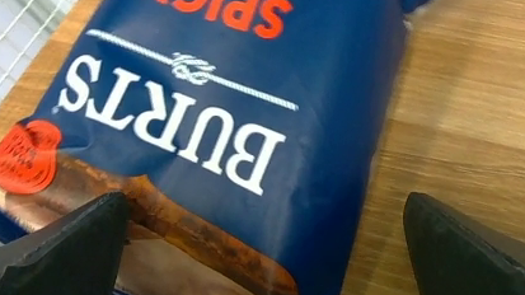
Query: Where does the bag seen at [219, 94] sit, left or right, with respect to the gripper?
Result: Left
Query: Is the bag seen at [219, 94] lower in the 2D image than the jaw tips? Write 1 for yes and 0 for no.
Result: 0
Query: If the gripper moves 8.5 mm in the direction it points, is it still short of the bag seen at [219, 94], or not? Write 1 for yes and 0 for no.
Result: 1
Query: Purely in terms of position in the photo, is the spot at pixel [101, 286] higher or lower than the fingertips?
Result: Lower
